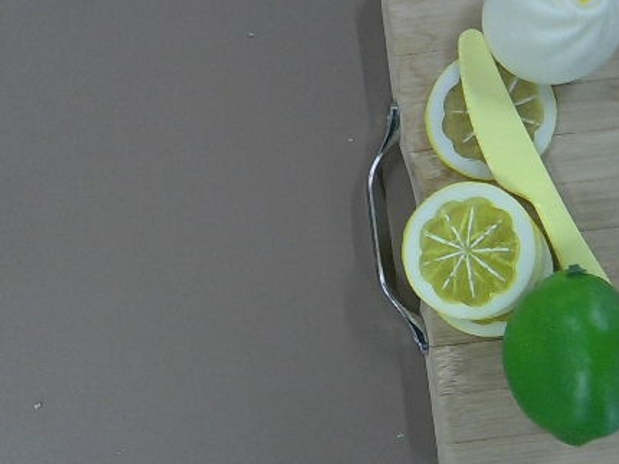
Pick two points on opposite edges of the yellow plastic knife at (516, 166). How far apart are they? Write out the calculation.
Actual size ≈ 2.2 cm
Opposite edges: (494, 178), (538, 155)
Size in the image = √((538 − 494)² + (178 − 155)²) = 50 px
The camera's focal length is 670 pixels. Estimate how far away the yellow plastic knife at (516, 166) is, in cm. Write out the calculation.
Distance from the camera = focal length × actual size / size in the image = 670 × 2.2 / 50 = 29.5 cm
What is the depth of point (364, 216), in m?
0.317
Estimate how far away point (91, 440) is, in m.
0.317
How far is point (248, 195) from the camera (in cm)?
31.8
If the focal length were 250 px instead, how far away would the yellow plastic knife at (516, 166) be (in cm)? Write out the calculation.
Distance from the camera = focal length × actual size / size in the image = 250 × 2.2 / 50 = 11.0 cm
